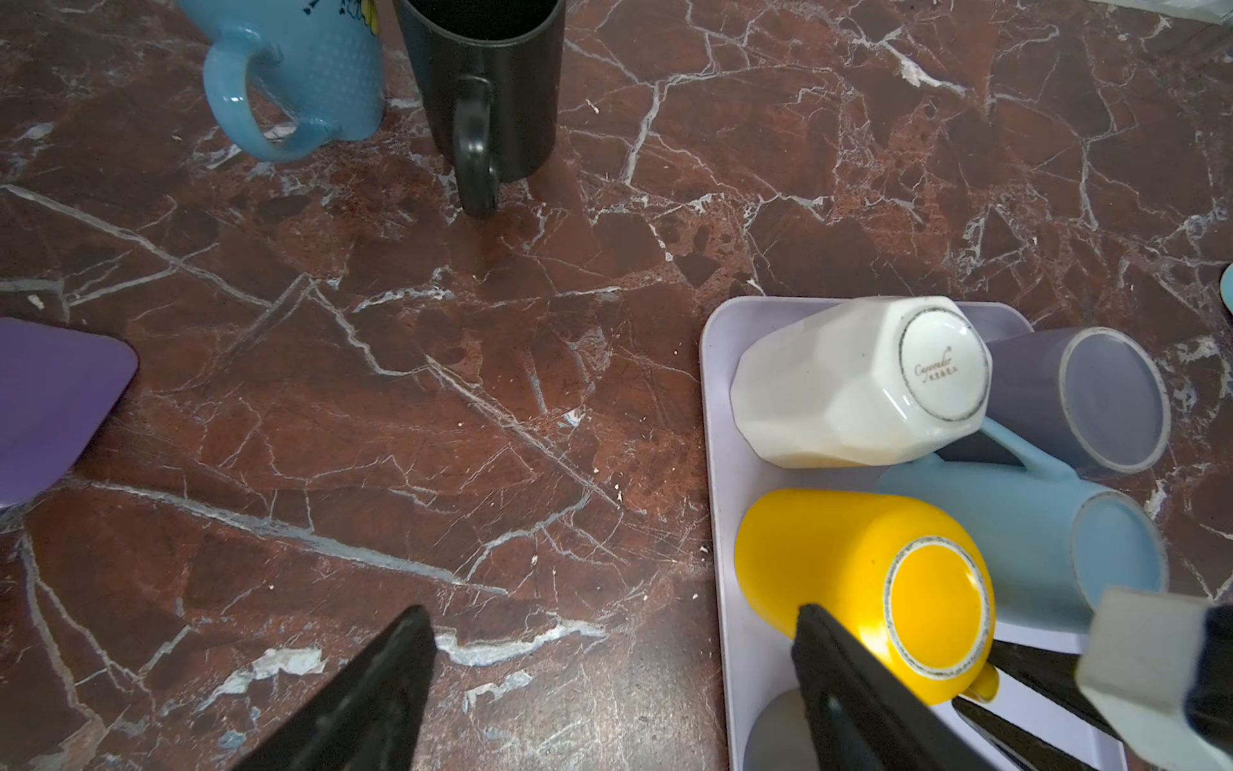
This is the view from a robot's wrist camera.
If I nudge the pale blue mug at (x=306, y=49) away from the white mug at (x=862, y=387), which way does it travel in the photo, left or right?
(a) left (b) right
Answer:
a
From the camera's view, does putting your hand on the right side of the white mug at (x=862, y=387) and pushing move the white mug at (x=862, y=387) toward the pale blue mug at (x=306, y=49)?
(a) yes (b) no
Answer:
a
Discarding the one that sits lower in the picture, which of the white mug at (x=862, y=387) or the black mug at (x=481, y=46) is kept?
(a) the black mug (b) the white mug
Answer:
a
